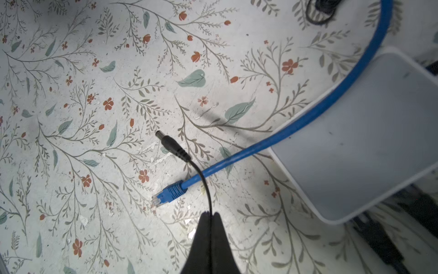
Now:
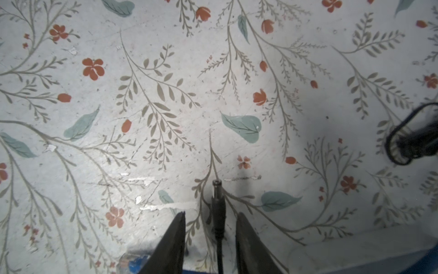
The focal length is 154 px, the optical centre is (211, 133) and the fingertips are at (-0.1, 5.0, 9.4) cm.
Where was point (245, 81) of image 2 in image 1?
[182, 54]
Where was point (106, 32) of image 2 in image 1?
[108, 83]
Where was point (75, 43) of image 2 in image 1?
[97, 98]
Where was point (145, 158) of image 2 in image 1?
[147, 133]
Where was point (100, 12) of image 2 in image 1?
[103, 76]
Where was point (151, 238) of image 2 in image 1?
[167, 179]
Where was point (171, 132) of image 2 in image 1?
[154, 110]
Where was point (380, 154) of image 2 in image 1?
[306, 27]
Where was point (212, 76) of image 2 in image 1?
[164, 65]
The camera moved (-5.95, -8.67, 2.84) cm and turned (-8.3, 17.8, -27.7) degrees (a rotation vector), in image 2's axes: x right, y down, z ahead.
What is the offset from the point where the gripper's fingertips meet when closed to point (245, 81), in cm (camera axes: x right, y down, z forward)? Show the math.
Same point in image 1: (182, 54)
Lens distortion: small
Without the rotation = (182, 54) rotated by (8.3, -17.8, 27.7) degrees = (180, -1)
Disparity in y = -1 - 81 = -82 px
Pixels from centre = -1 - 133 = -134 px
Depth = (focal length × move down - pixels from centre × move ahead) / disparity = (154 × (-8.67) - (-134) × 2.84) / (-82) = (-1335.18 - (-380.56)) / (-82) = -954.62 / (-82) = 11.6 cm
Right of the camera ≈ 2.6 cm
Down from the camera ≈ -3.7 cm
Offset = (right, down, depth) - fingertips = (2.6, -3.7, 11.6) - (-0.1, 5.0, 9.4) = (2.7, -8.7, 2.2) cm
Is that point where the fingertips would close? no
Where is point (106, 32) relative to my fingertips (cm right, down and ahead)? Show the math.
Same point in image 1: (108, 83)
Lens distortion: small
Without the rotation = (108, 83) rotated by (8.3, -17.8, 27.7) degrees = (65, -39)
Disparity in y = -39 - 32 = -71 px
Pixels from centre = -39 - 133 = -172 px
Depth = (focal length × move down - pixels from centre × move ahead) / disparity = (154 × (-8.67) - (-172) × 2.84) / (-71) = (-1335.18 - (-488.48)) / (-71) = -846.7 / (-71) = 11.9 cm
Right of the camera ≈ -8.0 cm
Down from the camera ≈ -7.3 cm
Offset = (right, down, depth) - fingertips = (-8.0, -7.3, 11.9) - (-0.1, 5.0, 9.4) = (-7.9, -12.3, 2.5) cm
Is that point where the fingertips would close? no
